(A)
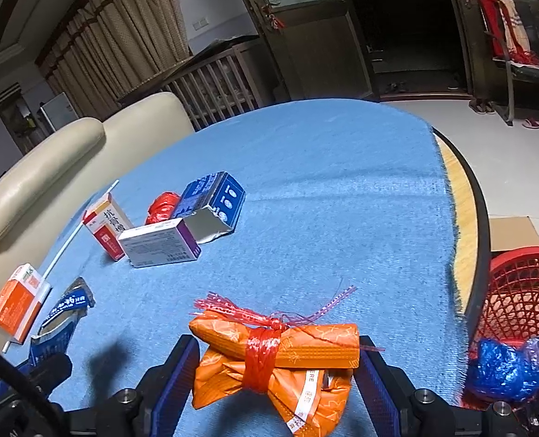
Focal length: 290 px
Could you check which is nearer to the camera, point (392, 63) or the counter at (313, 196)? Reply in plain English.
Comparing point (392, 63) and the counter at (313, 196), the smaller distance from the camera belongs to the counter at (313, 196).
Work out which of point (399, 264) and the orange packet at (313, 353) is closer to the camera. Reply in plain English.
Looking at point (399, 264) and the orange packet at (313, 353), the camera sits closer to the orange packet at (313, 353).
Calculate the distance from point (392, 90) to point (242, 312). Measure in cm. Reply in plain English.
A straight line from point (392, 90) to point (242, 312) would be 281.1 centimetres long.
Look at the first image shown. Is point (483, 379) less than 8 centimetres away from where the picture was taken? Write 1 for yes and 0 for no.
0
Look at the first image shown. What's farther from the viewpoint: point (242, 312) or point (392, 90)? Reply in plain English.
Checking point (242, 312) against point (392, 90), the farther from the camera turns out to be point (392, 90).
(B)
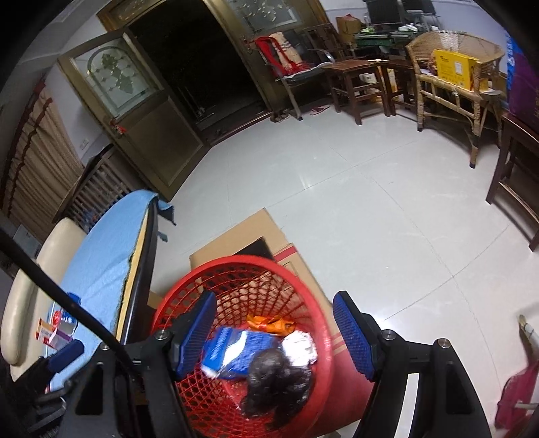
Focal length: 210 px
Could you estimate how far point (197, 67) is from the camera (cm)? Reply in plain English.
As far as I can tell, point (197, 67) is 218.1 centimetres from the camera.
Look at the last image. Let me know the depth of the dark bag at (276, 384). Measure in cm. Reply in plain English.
The dark bag at (276, 384) is at a depth of 18.4 centimetres.
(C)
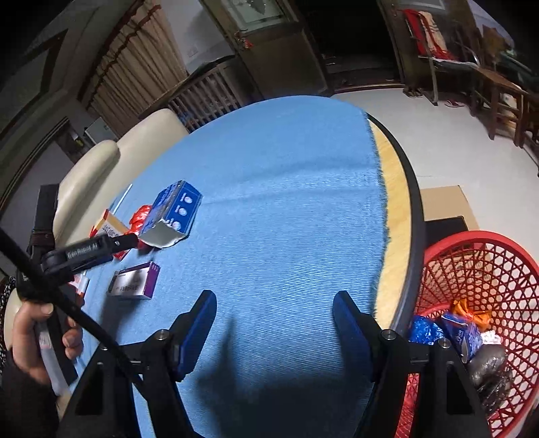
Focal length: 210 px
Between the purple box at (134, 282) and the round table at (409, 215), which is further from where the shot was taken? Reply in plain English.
Of the round table at (409, 215) and the purple box at (134, 282), the more distant from the viewpoint is the purple box.
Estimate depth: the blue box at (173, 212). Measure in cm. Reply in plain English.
From the viewpoint of this photo, the blue box at (173, 212) is 23.4 centimetres away.
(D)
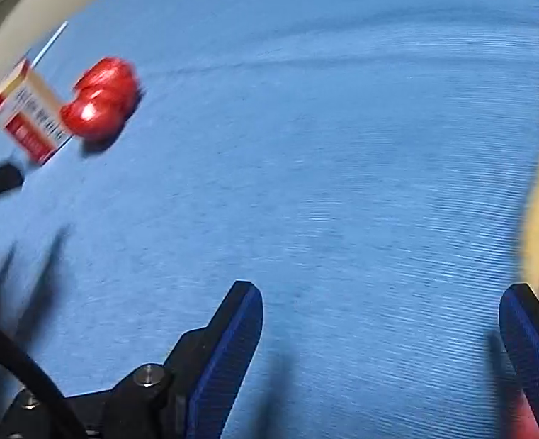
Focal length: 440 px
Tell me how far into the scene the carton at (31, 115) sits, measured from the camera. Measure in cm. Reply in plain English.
From the lens, the carton at (31, 115) is about 34.0 centimetres away.
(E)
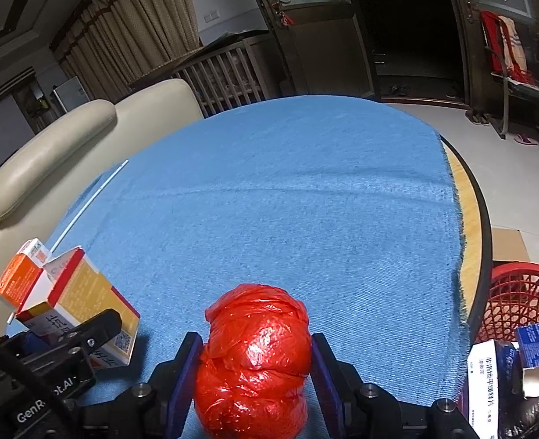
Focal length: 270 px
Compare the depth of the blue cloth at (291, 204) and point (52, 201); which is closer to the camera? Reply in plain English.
Between the blue cloth at (291, 204) and point (52, 201), the lens is nearest to the blue cloth at (291, 204).
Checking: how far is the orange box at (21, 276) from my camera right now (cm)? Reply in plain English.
The scene depth at the orange box at (21, 276) is 30.7 centimetres.
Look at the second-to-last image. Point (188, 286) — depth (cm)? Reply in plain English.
Point (188, 286) appears at a camera distance of 20.5 centimetres.
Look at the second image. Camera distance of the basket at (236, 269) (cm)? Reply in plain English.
From the lens, the basket at (236, 269) is about 25.3 centimetres away.
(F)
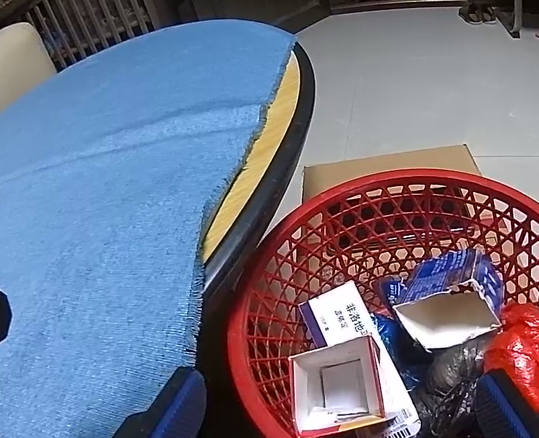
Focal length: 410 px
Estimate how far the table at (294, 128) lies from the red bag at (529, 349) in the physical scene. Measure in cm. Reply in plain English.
The real-world distance between the red bag at (529, 349) and the table at (294, 128) is approximately 22.5 centimetres.
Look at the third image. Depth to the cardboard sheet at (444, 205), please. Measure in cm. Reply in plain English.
Seen from the camera, the cardboard sheet at (444, 205) lies at a depth of 28.0 centimetres.
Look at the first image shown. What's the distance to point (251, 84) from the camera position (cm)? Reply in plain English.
Relative to the camera, point (251, 84) sits at a depth of 192.2 centimetres.
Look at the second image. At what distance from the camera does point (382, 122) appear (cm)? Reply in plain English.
As far as I can tell, point (382, 122) is 124.6 centimetres from the camera.
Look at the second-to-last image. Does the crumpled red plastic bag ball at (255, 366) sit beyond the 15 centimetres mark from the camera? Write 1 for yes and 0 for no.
0
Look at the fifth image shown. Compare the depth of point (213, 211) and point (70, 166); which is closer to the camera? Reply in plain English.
Between point (213, 211) and point (70, 166), the one more in the foreground is point (213, 211).
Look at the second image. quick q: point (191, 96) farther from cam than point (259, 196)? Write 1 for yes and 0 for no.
1
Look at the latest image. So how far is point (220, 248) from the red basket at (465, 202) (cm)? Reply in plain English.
Taking depth into account, point (220, 248) and the red basket at (465, 202) are 18.9 centimetres apart.
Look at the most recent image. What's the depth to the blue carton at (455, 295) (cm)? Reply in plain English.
The photo places the blue carton at (455, 295) at a depth of 24.3 centimetres.
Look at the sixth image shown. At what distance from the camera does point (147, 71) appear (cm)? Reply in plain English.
The z-distance from the camera to point (147, 71) is 53.8 centimetres.
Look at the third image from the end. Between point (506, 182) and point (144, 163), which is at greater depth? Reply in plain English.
Comparing point (506, 182) with point (144, 163), the object at greater depth is point (144, 163).
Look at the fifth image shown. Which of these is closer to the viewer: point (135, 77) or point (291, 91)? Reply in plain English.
Of point (135, 77) and point (291, 91), the one in front from the camera's view is point (291, 91).
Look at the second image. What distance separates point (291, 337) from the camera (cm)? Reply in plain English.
Along the camera's viewing axis, point (291, 337) is 25.2 centimetres out.
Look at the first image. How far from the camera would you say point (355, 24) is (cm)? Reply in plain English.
Relative to the camera, point (355, 24) sits at a depth of 182.5 centimetres.
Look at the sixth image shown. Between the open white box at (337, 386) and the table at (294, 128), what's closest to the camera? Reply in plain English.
The open white box at (337, 386) and the table at (294, 128) differ in depth, and the closer of them is the open white box.
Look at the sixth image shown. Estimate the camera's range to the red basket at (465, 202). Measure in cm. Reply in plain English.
The estimated depth of the red basket at (465, 202) from the camera is 29.3 centimetres.
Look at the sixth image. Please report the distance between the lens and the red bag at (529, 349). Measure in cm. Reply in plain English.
Relative to the camera, the red bag at (529, 349) sits at a depth of 19.8 centimetres.
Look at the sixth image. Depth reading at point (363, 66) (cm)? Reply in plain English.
Point (363, 66) is at a depth of 170.0 centimetres.
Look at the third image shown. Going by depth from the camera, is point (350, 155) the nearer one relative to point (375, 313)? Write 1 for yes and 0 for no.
0
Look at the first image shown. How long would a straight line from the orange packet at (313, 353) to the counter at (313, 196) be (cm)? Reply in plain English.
Measured point to point, the orange packet at (313, 353) and the counter at (313, 196) are 22.1 centimetres apart.
